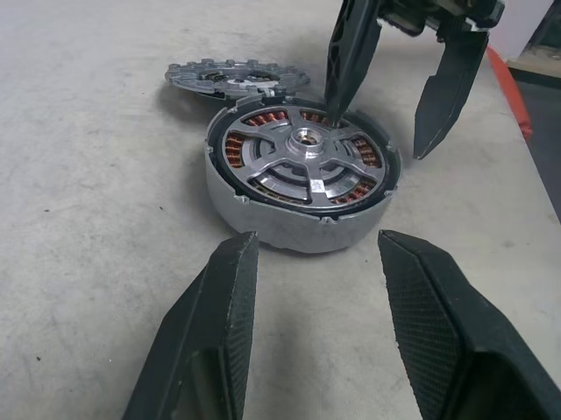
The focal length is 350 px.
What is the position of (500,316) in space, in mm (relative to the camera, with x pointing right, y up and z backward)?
(40, -19, -63)

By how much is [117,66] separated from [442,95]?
0.652ft

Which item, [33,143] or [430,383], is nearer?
[430,383]

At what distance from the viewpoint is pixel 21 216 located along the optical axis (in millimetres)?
140

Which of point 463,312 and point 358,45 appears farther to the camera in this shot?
point 358,45

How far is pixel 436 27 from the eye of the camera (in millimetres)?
180

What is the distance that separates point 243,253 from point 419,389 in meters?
0.050

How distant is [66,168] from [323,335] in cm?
13.9

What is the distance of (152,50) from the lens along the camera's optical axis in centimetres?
24.3

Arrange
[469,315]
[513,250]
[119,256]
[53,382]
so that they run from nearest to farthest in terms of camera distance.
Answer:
[469,315], [53,382], [119,256], [513,250]

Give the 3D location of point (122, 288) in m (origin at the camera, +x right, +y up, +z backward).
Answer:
(-0.058, -0.028, -0.126)

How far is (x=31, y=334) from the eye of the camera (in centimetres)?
11.1

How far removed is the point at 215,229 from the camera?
0.151m

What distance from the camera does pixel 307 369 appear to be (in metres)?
0.117

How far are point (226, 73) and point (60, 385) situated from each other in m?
0.176

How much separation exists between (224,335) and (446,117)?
166 mm

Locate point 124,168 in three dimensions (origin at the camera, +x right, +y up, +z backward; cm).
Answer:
(-7.6, 2.1, -16.7)

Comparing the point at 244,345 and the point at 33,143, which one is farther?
the point at 33,143

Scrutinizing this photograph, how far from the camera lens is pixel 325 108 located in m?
0.182

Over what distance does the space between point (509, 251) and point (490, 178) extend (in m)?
0.052

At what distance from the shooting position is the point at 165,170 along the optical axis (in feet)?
0.558

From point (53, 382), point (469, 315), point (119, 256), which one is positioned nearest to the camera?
point (469, 315)

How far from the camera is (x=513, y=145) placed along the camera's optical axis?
0.733 feet
